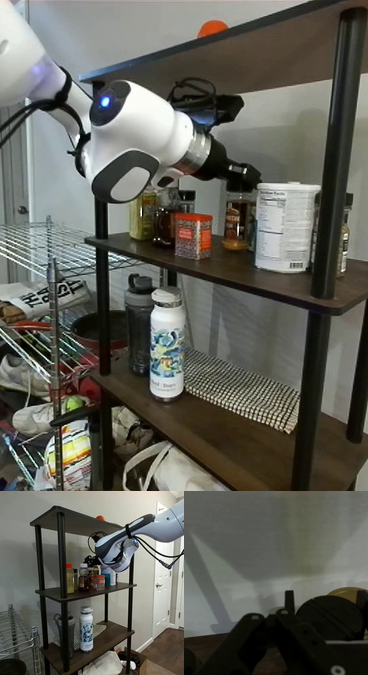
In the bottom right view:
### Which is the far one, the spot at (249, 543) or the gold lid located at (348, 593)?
The spot at (249, 543)

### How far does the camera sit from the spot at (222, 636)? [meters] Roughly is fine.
About 0.34 meters

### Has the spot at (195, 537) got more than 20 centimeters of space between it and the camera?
Yes

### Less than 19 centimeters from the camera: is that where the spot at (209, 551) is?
No

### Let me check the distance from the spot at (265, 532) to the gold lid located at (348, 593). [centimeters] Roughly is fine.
About 19 centimeters

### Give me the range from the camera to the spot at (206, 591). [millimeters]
About 434 millimeters

